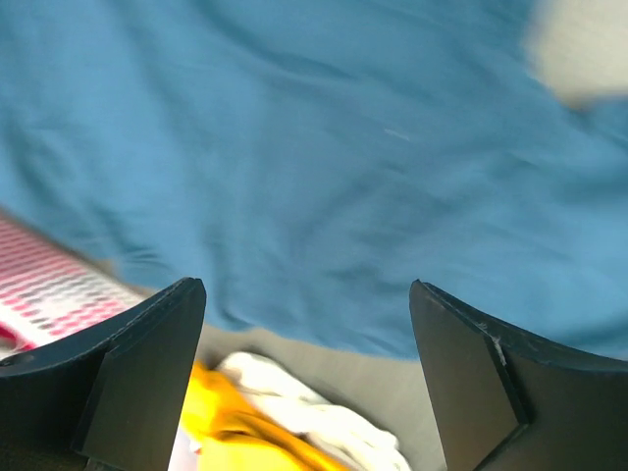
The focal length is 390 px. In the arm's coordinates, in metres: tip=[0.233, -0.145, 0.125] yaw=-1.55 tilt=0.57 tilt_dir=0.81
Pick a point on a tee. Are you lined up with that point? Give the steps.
Tee: pixel (314, 147)
Spot straight below the gripper: (380, 191)
Offset right in the picture ≈ -0.046 m
Offset up in the picture ≈ 0.022 m
Picture right, in the arm's axes = (cos(yaw), sin(yaw)) = (cos(-1.55), sin(-1.55)) = (0.021, -1.000)
Picture up, in the arm's axes = (-sin(yaw), cos(yaw)) = (1.000, 0.021)
Move = offset right × picture right + offset up × picture up = -0.046 × (0.021, -1.000) + 0.022 × (1.000, 0.021) = (0.021, 0.046) m
Goal = tip + move = (0.233, -0.145) + (0.021, 0.046) = (0.254, -0.099) m
Distance to move = √(0.021² + 0.046²) = 0.051 m
Lined up (within 0.02 m)? 0.051 ≥ 0.02, so no
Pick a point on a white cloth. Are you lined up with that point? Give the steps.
White cloth: pixel (324, 418)
Spot straight below the gripper: (380, 191)
Offset right in the picture ≈ -0.029 m
Offset up in the picture ≈ -0.213 m
Picture right, in the arm's axes = (cos(yaw), sin(yaw)) = (cos(-1.55), sin(-1.55)) = (0.021, -1.000)
Picture up, in the arm's axes = (-sin(yaw), cos(yaw)) = (1.000, 0.021)
Move = offset right × picture right + offset up × picture up = -0.029 × (0.021, -1.000) + (-0.213) × (1.000, 0.021) = (-0.214, 0.025) m
Goal = tip + move = (0.233, -0.145) + (-0.214, 0.025) = (0.019, -0.120) m
Distance to move = √((-0.214)² + 0.025²) = 0.215 m
Lined up (within 0.02 m)? 0.215 ≥ 0.02, so no
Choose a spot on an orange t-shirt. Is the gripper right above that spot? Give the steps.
Orange t-shirt: pixel (245, 427)
Spot straight below the gripper: (380, 191)
Offset right in the picture ≈ -0.087 m
Offset up in the picture ≈ -0.212 m
Picture right, in the arm's axes = (cos(yaw), sin(yaw)) = (cos(-1.55), sin(-1.55)) = (0.021, -1.000)
Picture up, in the arm's axes = (-sin(yaw), cos(yaw)) = (1.000, 0.021)
Move = offset right × picture right + offset up × picture up = -0.087 × (0.021, -1.000) + (-0.212) × (1.000, 0.021) = (-0.214, 0.083) m
Goal = tip + move = (0.233, -0.145) + (-0.214, 0.083) = (0.019, -0.062) m
Distance to move = √((-0.214)² + 0.083²) = 0.230 m
Lined up (within 0.02 m)? 0.230 ≥ 0.02, so no
